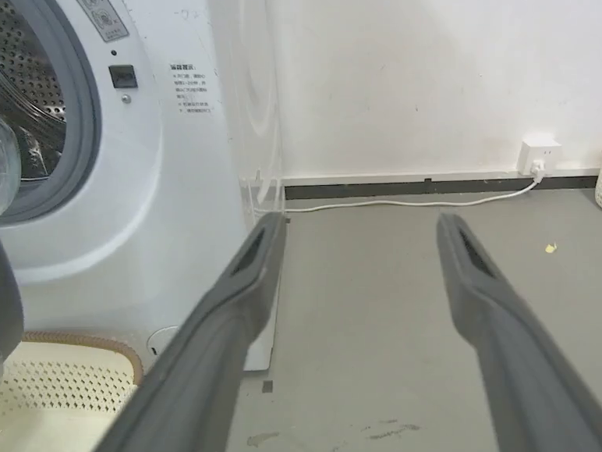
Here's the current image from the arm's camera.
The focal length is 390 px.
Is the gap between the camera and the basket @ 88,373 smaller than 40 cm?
No
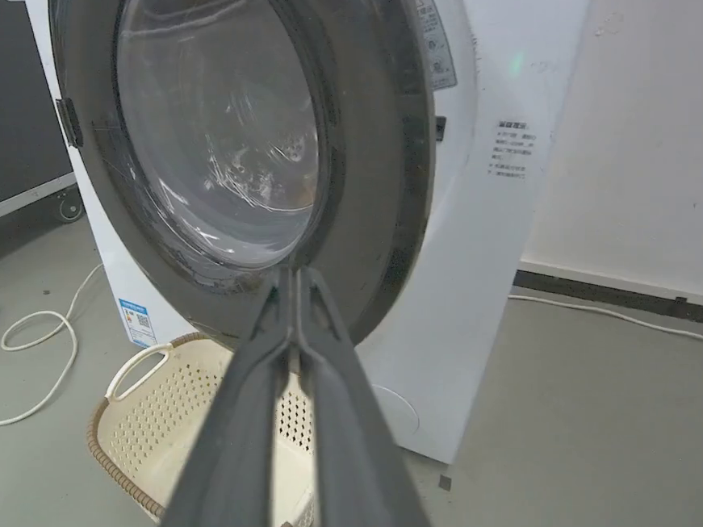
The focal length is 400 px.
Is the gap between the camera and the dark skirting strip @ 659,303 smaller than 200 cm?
Yes
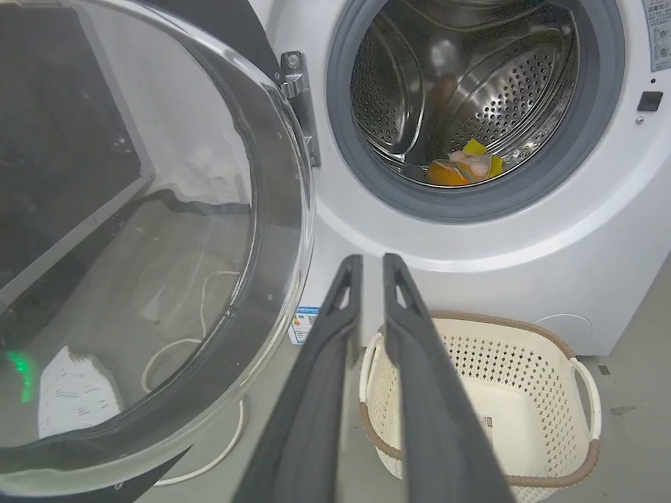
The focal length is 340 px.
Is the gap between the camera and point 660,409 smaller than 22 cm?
No
